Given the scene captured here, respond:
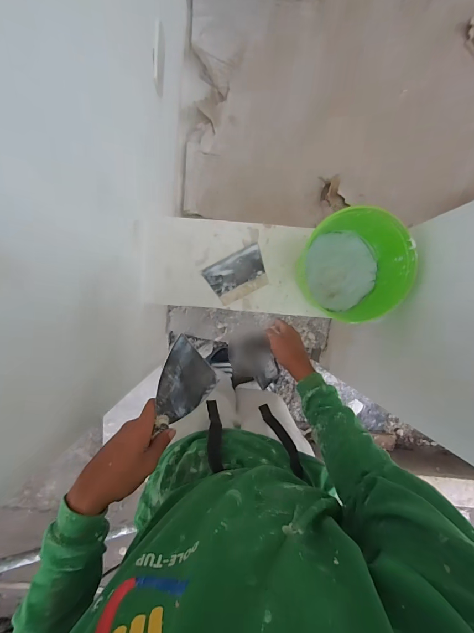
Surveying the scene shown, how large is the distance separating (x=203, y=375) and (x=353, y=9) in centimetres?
132.5

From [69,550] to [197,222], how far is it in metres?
0.660

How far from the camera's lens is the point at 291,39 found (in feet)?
3.571

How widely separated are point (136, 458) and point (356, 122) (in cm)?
124.9

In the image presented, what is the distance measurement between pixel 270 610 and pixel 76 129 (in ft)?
2.068

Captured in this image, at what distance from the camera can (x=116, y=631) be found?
0.695 feet

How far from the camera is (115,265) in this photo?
1.963 ft

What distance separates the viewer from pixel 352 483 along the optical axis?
404 millimetres

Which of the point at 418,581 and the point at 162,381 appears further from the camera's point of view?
the point at 162,381

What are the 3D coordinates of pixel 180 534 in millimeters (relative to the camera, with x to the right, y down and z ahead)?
(-57, 221, 301)

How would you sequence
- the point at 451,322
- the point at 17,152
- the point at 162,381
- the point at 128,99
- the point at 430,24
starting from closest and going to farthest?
the point at 162,381
the point at 17,152
the point at 451,322
the point at 128,99
the point at 430,24

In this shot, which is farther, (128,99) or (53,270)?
(128,99)

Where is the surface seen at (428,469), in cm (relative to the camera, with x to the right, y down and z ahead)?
(74.0, 59.9, 121.0)

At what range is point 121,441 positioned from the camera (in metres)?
0.367

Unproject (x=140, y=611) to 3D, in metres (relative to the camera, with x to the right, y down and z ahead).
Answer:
(-0.075, 0.228, 0.225)

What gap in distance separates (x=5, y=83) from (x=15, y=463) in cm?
48.6

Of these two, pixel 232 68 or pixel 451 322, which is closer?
pixel 451 322

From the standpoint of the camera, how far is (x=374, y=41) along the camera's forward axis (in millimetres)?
1083

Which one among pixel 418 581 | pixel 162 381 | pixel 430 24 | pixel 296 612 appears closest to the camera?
pixel 296 612

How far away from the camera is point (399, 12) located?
3.483 ft

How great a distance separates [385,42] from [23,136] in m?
1.139

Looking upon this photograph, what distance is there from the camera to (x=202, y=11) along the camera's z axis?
3.530 feet

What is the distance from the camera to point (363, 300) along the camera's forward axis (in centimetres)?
74.0
